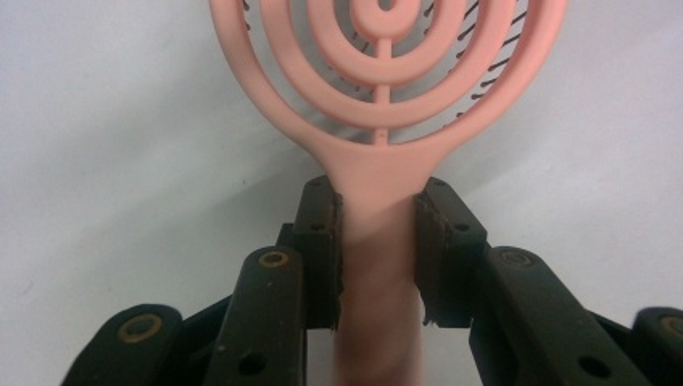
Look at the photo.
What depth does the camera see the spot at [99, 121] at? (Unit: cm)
About 13.5 centimetres.
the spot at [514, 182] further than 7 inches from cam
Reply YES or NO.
NO.
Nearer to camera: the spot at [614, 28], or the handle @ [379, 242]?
The handle @ [379, 242].
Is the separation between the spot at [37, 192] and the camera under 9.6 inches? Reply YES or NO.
YES.
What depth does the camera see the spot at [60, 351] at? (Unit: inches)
About 5.3 inches.
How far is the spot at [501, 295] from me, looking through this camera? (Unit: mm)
About 61 millimetres.
